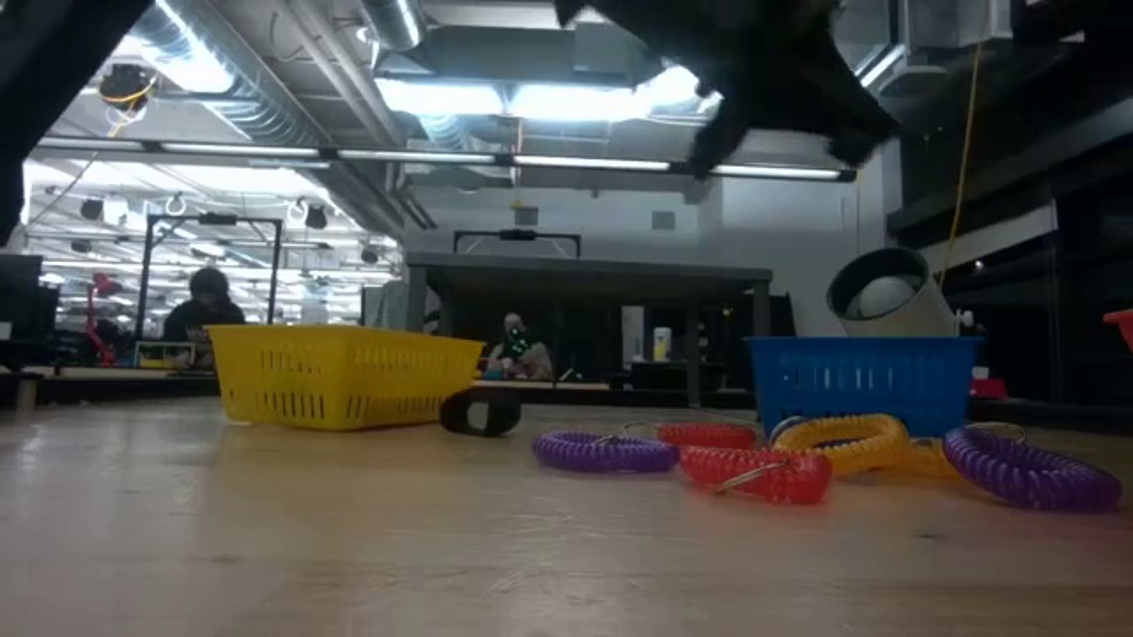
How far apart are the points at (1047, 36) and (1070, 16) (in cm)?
1.4
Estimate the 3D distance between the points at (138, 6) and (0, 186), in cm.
15.3
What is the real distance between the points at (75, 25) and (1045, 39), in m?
0.622
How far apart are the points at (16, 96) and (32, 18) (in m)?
0.049
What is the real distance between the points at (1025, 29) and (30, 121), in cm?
64.7
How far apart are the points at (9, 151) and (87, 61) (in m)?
0.078
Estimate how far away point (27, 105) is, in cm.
37.6
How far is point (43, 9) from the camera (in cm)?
36.2
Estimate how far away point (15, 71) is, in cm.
36.0
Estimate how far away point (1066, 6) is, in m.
0.347
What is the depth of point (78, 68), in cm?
38.9
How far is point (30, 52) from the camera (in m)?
0.361
